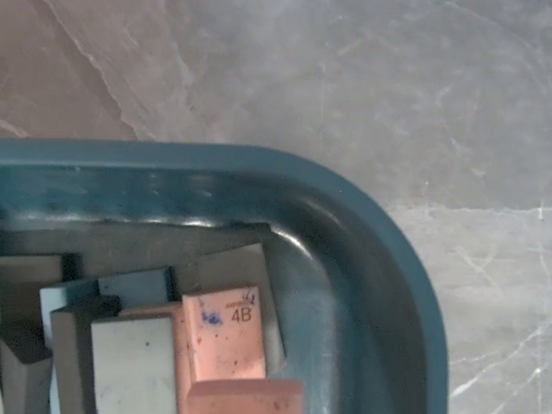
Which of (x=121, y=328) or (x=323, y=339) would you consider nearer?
(x=121, y=328)

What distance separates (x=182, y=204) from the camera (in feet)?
0.468

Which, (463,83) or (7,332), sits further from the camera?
(463,83)

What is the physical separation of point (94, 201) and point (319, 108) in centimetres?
8.7

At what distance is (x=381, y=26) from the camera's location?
16.4 centimetres

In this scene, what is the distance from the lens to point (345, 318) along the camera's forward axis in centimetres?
15.1

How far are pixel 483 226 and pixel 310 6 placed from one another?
9.9cm

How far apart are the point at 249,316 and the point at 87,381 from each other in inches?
2.12

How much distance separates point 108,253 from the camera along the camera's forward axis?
154mm

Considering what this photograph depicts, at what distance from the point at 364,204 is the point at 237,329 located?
0.205 feet

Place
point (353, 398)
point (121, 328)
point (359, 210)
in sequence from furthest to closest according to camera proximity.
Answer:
point (353, 398)
point (121, 328)
point (359, 210)

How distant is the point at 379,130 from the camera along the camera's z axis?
0.536 feet

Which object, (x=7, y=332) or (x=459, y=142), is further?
(x=459, y=142)

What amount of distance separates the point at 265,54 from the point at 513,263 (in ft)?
0.387

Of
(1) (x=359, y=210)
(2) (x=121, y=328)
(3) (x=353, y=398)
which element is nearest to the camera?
(1) (x=359, y=210)

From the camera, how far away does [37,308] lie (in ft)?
0.475

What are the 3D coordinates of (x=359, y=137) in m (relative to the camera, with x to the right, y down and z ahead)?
(0.030, -0.023, 0.163)

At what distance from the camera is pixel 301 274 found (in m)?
0.155

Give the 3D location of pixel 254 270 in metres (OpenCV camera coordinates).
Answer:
(-0.008, 0.021, 0.148)

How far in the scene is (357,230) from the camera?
103 mm

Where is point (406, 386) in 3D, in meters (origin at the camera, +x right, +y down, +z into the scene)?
(0.033, 0.043, 0.106)

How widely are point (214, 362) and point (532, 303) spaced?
0.399 feet

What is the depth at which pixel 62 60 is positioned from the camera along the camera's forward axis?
16.1cm
